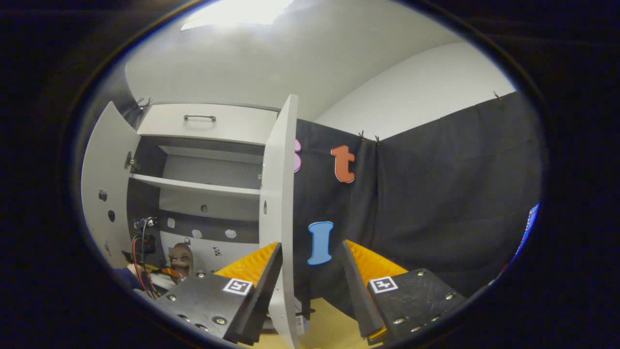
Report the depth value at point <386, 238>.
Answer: 73.8 centimeters
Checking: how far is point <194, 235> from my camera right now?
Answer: 47.0 centimeters
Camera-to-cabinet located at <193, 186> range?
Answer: 33.2 centimeters
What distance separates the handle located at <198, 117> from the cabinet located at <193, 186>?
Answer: 23.3 centimeters
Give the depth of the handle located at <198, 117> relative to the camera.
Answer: 34.5 centimeters
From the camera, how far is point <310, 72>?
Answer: 163.7 centimeters
